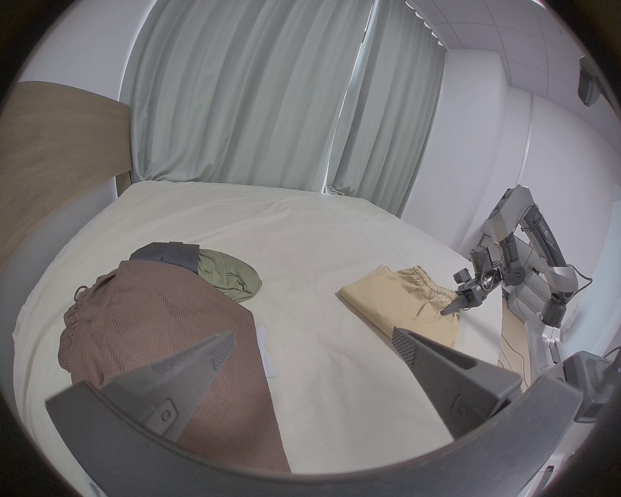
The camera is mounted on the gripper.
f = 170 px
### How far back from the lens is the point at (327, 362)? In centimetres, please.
about 22.4 cm

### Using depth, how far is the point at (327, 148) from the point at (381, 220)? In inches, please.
about 28.8 in

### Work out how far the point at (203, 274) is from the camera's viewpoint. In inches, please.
about 10.3 in

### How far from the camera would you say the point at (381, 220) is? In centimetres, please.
about 104.4 cm

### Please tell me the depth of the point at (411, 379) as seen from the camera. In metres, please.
about 0.209 m

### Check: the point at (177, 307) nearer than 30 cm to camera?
yes

